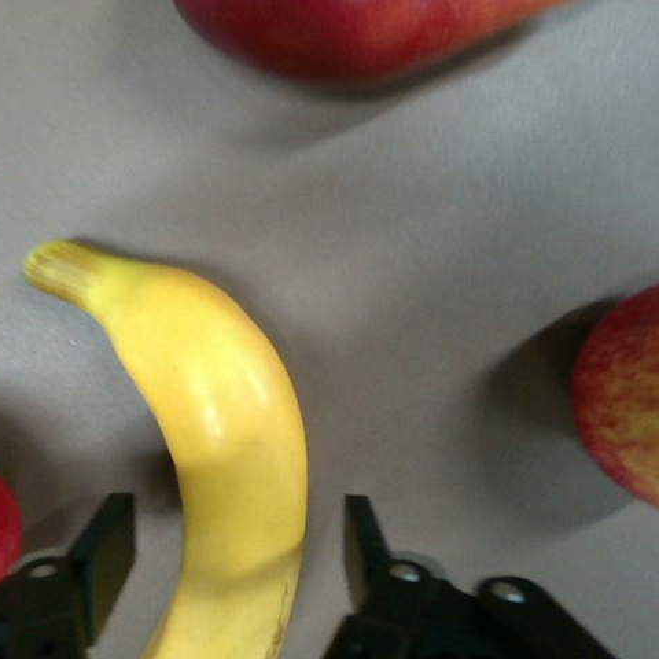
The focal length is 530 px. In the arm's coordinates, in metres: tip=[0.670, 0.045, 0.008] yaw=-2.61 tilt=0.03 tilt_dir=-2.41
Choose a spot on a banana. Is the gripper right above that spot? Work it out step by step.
Banana: at (220, 453)
Where the gripper would land: (237, 536)
Gap right in the image: about -0.002 m
Gap up in the image: about 0.034 m
Image right, in the arm's axes = (cos(yaw), sin(yaw)) = (cos(-2.61), sin(-2.61)) = (-0.862, -0.507)
Image up, in the arm's axes = (-sin(yaw), cos(yaw)) = (0.507, -0.862)
Move = gap right * image right + gap up * image up = -0.002 * (-0.862, -0.507) + 0.034 * (0.507, -0.862) = (0.019, -0.028) m
Goal = tip + move = (0.670, 0.045) + (0.019, -0.028) = (0.689, 0.017) m
Distance to move = sqrt(0.019^2 + (-0.028)^2) = 0.034 m
Lined up (within 0.02 m)? 0.034 >= 0.02, so no
